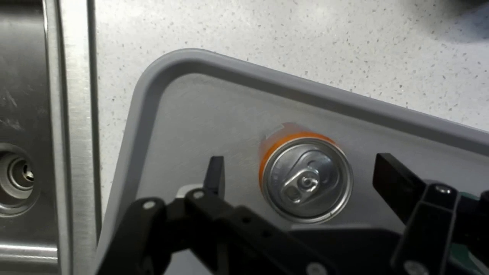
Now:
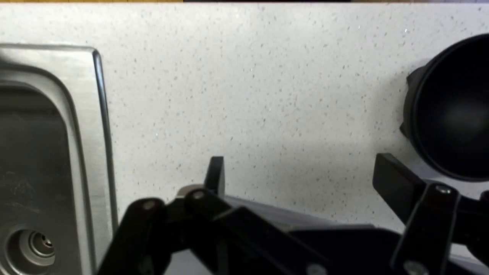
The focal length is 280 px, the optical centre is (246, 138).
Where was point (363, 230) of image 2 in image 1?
on the gripper
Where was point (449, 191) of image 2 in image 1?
on the gripper
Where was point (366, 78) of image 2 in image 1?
out of view
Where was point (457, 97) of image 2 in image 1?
out of view
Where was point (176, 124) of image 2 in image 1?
out of view
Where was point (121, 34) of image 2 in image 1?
out of view
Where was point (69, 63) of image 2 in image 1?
out of view
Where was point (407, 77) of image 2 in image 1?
out of view
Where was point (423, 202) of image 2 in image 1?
on the gripper
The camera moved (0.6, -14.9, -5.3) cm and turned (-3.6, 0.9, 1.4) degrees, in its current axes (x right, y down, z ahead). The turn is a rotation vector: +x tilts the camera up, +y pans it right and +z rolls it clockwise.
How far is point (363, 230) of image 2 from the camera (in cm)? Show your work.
Match in image 1: it moves with the camera, so can't triangulate
Depth ≈ 9.8 cm
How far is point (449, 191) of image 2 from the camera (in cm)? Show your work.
Match in image 1: it moves with the camera, so can't triangulate
Depth ≈ 11.6 cm
